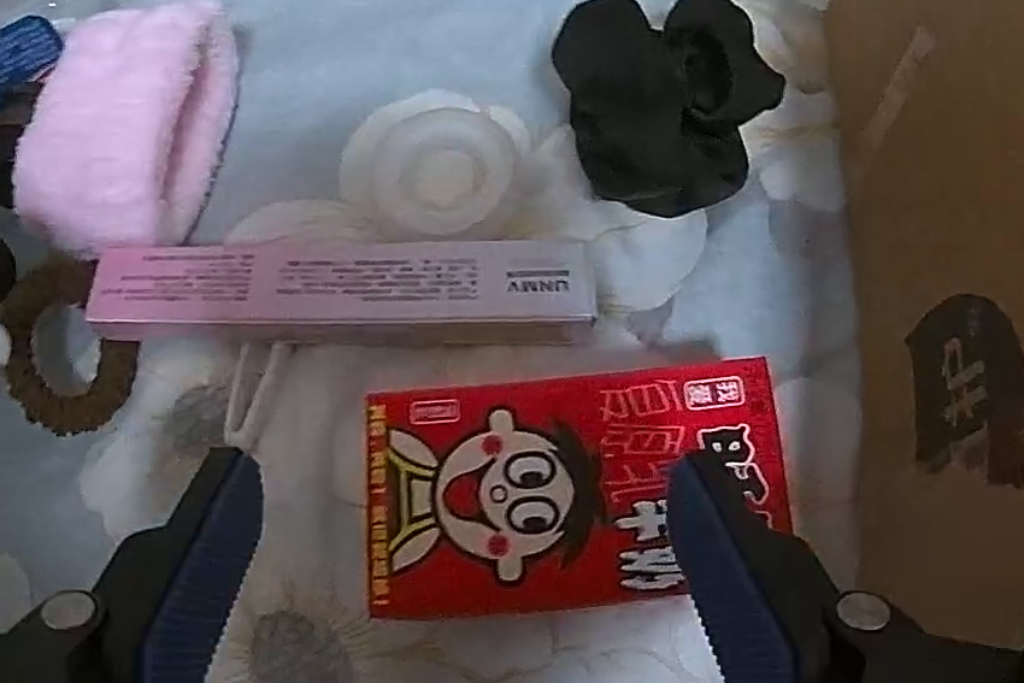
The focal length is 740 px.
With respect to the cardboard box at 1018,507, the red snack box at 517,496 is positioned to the left in the frame.
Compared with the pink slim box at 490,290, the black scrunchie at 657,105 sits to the right in the photo.
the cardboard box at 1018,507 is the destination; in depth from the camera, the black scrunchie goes closer
